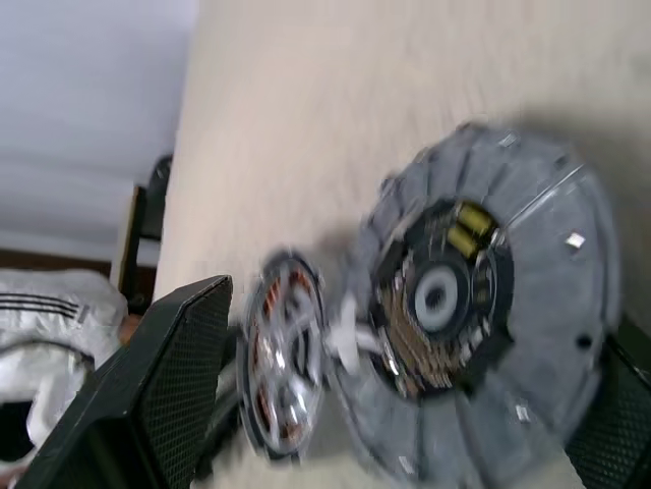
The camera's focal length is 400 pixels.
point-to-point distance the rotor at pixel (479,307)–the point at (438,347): 1.4 cm.
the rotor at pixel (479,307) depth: 8.6 cm.
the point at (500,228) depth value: 8.4 cm.
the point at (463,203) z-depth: 9.4 cm.
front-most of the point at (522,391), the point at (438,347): The point at (522,391).
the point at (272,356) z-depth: 17.0 cm.
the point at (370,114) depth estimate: 18.2 cm.
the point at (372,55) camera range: 18.7 cm.
